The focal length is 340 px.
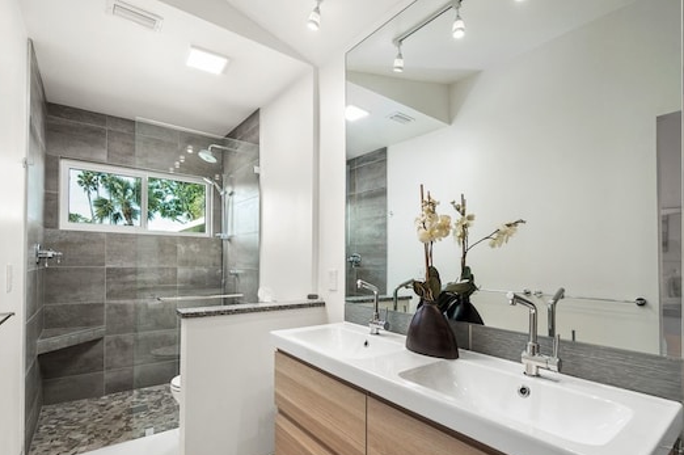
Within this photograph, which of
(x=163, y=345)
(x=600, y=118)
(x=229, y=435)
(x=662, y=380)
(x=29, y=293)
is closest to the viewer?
(x=662, y=380)

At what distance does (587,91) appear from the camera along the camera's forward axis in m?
1.22

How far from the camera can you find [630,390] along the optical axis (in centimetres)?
99

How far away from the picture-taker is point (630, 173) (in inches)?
43.3

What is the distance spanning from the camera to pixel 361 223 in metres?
2.04

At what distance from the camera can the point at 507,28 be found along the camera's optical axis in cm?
150

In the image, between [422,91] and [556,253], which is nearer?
[556,253]

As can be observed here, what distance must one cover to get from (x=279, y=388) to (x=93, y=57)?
93.7 inches

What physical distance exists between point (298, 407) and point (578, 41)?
70.3 inches

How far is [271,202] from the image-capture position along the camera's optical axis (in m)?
2.78

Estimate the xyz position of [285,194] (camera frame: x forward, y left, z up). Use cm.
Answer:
(263, 43, 24)

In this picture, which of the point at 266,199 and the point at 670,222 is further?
the point at 266,199

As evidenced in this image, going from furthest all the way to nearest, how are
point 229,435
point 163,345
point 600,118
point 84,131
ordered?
point 84,131
point 163,345
point 229,435
point 600,118

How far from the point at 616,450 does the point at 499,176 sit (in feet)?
3.43

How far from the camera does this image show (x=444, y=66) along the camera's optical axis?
172 cm

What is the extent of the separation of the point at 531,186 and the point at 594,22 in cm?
57

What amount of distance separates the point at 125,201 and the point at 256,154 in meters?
1.32

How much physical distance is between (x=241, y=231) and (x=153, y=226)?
0.73 m

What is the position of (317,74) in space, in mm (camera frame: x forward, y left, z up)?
(2444, 167, 1048)

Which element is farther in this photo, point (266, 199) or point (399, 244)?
point (266, 199)

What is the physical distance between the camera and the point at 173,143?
2.80 metres

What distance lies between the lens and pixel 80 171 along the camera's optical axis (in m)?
3.12

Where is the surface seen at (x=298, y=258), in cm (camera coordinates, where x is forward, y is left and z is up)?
(243, 31, -23)
